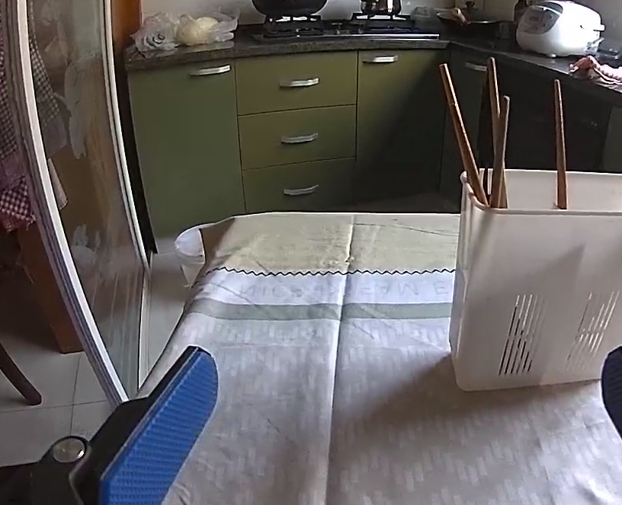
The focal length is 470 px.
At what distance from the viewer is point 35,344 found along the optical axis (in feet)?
4.744

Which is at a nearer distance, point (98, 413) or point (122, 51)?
point (98, 413)

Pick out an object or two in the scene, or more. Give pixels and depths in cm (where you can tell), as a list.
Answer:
- glass sliding door (70, 105)
- white bin (188, 250): 158.4 cm
- white plastic utensil holder (554, 284): 27.5 cm
- cloth-covered table (413, 455): 29.0 cm

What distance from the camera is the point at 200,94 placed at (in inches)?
63.68

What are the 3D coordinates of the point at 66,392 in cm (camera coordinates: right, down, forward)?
(-77.2, 43.0, 126.6)

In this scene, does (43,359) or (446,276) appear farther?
(43,359)

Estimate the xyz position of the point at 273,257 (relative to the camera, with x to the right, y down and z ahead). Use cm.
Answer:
(-4.1, 0.6, 51.2)

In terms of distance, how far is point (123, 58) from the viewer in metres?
1.581

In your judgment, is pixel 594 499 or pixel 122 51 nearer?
pixel 594 499

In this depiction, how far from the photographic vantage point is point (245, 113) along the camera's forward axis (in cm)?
170.3

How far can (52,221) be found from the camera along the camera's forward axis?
737mm

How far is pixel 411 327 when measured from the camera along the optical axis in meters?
0.402

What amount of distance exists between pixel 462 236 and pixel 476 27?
1.853 m

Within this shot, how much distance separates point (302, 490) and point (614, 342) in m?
0.250

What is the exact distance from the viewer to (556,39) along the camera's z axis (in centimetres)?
133.7

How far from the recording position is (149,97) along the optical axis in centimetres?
157.3

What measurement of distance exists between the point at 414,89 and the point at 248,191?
2.590 feet

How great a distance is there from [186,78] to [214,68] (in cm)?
10.8
